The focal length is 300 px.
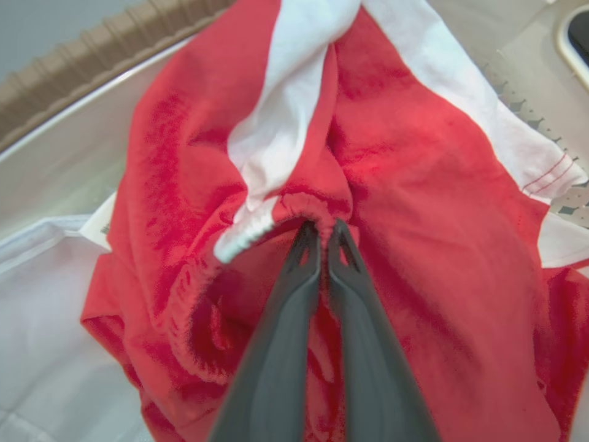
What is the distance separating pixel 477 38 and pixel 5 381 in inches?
11.04

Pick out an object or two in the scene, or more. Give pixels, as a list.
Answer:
- clothing (413, 203)

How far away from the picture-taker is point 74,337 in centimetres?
15.4

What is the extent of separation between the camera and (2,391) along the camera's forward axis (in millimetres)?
128

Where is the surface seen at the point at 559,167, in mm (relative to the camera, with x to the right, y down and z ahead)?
(143, -29, 147)

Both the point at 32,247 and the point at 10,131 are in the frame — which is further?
the point at 32,247

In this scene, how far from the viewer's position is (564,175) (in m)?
0.147

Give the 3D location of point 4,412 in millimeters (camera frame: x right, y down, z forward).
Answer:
(-126, 83, 125)

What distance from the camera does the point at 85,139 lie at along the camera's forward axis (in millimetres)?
132

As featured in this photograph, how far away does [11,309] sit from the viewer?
135mm

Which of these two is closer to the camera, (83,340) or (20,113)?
(20,113)

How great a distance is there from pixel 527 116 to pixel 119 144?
20.8 cm

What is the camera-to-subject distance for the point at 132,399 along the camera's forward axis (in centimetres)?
15.8

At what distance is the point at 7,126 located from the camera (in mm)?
110

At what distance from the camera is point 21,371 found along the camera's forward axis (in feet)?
0.454

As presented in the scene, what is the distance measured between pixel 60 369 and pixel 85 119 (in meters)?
0.123
